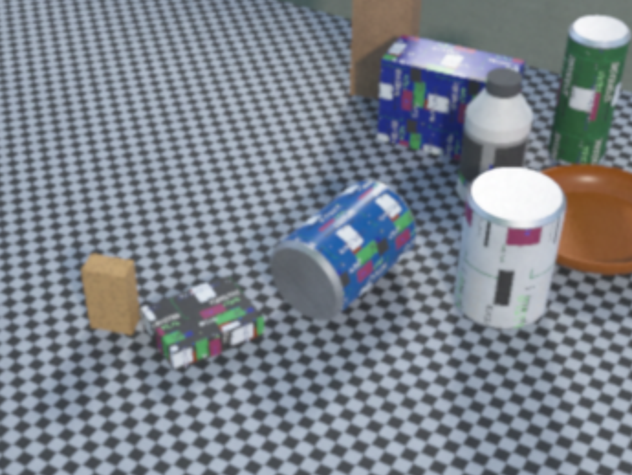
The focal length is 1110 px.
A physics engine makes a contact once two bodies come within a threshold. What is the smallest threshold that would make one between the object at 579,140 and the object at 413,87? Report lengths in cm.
~3.4 cm

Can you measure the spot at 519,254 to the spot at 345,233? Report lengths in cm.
~13.4 cm

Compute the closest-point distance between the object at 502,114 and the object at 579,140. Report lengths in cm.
~5.1 cm

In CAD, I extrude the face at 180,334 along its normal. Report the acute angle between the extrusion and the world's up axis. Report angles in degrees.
~0°

